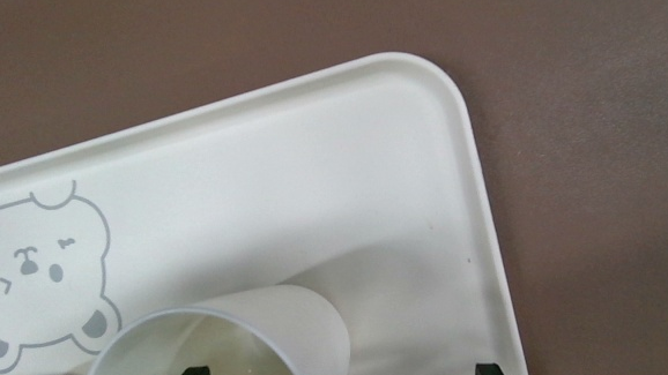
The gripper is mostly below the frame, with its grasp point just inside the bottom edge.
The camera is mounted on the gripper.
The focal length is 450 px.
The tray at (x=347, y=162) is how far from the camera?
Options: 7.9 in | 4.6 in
7.9 in
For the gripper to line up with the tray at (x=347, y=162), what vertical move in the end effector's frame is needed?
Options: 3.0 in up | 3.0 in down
3.0 in up
